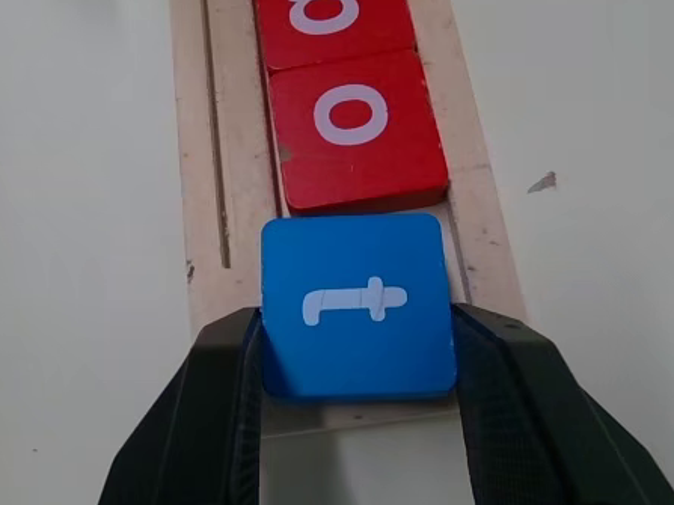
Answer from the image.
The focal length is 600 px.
distant one of point column 128, row 116, point column 409, row 362: point column 128, row 116
point column 267, row 210 depth (from camera): 11cm
est. distance point column 267, row 210 to point column 128, row 116: 4cm
point column 493, row 148 depth (from camera): 12cm
point column 382, row 97 distance from viewpoint: 11cm
camera range to point column 520, row 156: 12cm
point column 493, row 148 → point column 201, row 89 length: 6cm
